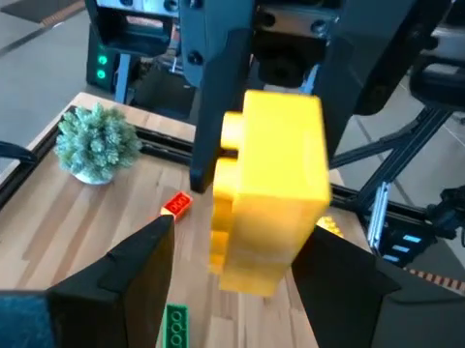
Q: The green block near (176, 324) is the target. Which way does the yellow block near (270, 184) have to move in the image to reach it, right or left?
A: left
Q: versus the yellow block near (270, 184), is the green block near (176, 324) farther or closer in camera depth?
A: farther
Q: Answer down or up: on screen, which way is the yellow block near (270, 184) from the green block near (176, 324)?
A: up
